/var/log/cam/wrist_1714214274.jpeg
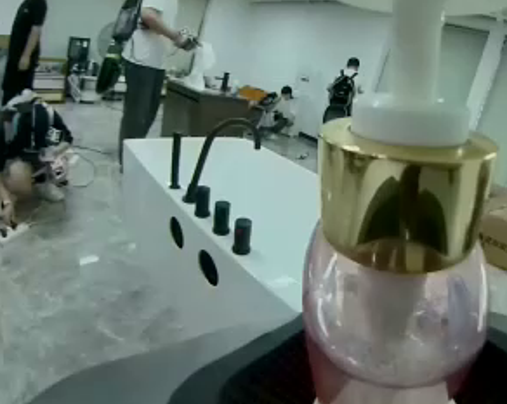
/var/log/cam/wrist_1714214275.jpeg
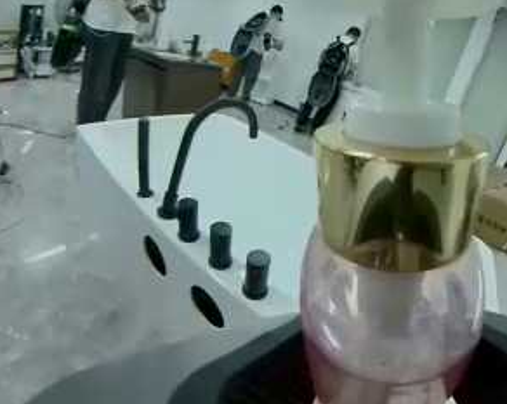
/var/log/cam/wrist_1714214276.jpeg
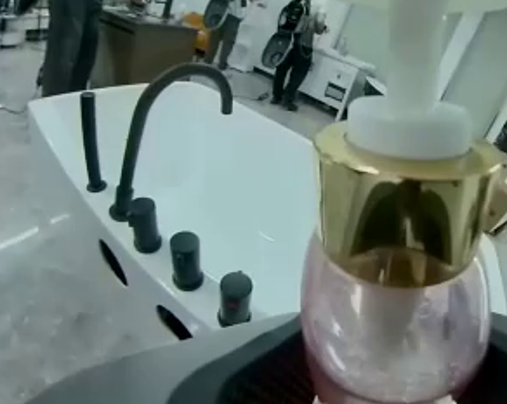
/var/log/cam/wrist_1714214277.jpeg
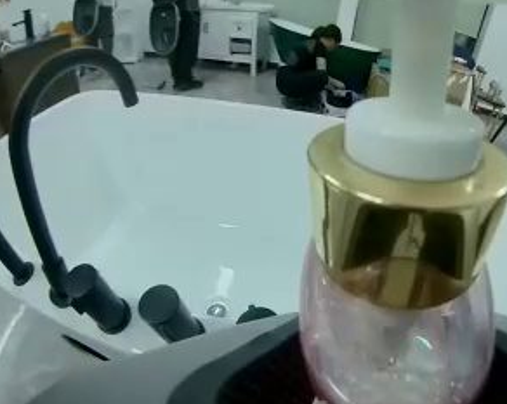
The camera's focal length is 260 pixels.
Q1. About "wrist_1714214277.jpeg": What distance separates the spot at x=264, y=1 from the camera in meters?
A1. ~2.89 metres.

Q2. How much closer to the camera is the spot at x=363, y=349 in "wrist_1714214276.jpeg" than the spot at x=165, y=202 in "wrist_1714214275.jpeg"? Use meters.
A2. 0.58 metres.

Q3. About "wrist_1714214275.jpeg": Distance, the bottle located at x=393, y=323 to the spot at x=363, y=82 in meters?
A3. ~4.05 metres.

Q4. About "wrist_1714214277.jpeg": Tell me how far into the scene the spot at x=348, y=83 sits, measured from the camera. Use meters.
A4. ~2.50 metres.

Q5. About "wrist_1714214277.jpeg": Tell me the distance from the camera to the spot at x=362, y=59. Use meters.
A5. ~2.32 metres.

